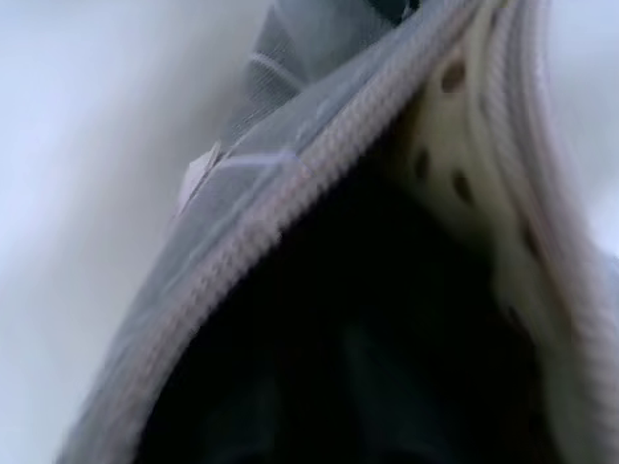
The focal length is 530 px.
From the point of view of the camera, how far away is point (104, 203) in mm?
139

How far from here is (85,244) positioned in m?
0.14

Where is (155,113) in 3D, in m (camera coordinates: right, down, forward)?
(-0.043, -0.033, 0.143)

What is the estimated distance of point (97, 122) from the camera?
14.2cm

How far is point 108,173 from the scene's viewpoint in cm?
14.0

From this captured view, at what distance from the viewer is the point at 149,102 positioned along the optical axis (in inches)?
5.63

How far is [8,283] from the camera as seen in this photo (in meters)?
0.13

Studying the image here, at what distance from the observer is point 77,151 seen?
140 mm

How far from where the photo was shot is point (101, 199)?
139 mm

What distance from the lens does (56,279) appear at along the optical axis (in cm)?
13.5

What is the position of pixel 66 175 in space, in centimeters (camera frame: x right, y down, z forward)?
(-6.7, -1.6, 13.9)
